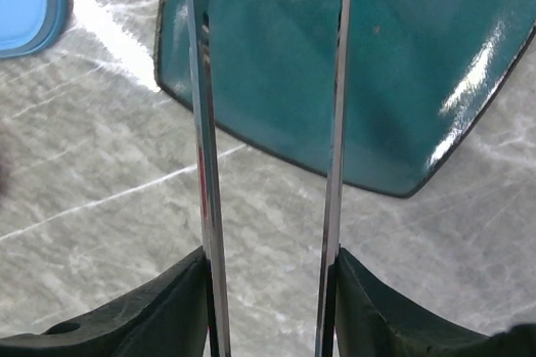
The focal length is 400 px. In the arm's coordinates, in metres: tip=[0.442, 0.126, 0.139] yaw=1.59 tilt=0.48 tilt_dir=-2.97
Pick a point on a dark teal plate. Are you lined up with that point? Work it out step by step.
Dark teal plate: at (440, 30)
Spot straight below the gripper: (293, 166)
Gap right in the picture ≈ 0.078 m
Gap up in the picture ≈ 0.077 m
Picture right, in the arm's axes = (cos(yaw), sin(yaw)) = (cos(1.59), sin(1.59)) = (-0.019, 1.000)
Picture up, in the arm's axes = (-sin(yaw), cos(yaw)) = (-1.000, -0.019)
Move = gap right × picture right + gap up × picture up = 0.078 × (-0.019, 1.000) + 0.077 × (-1.000, -0.019) = (-0.078, 0.077) m
New position = tip + move = (0.442, 0.126) + (-0.078, 0.077) = (0.364, 0.203) m
Length of the move = √((-0.078)² + 0.077²) = 0.110 m
Lined up (within 0.02 m)? 0.110 ≥ 0.02, so no
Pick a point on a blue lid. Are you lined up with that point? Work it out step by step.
Blue lid: at (8, 4)
Spot straight below the gripper: (293, 166)
Gap right in the picture ≈ -0.167 m
Gap up in the picture ≈ 0.092 m
Picture right, in the arm's axes = (cos(yaw), sin(yaw)) = (cos(1.59), sin(1.59)) = (-0.019, 1.000)
Picture up, in the arm's axes = (-sin(yaw), cos(yaw)) = (-1.000, -0.019)
Move = gap right × picture right + gap up × picture up = -0.167 × (-0.019, 1.000) + 0.092 × (-1.000, -0.019) = (-0.089, -0.169) m
New position = tip + move = (0.442, 0.126) + (-0.089, -0.169) = (0.353, -0.043) m
Length of the move = √((-0.089)² + (-0.169)²) = 0.191 m
Lined up (within 0.02 m)? 0.191 ≥ 0.02, so no
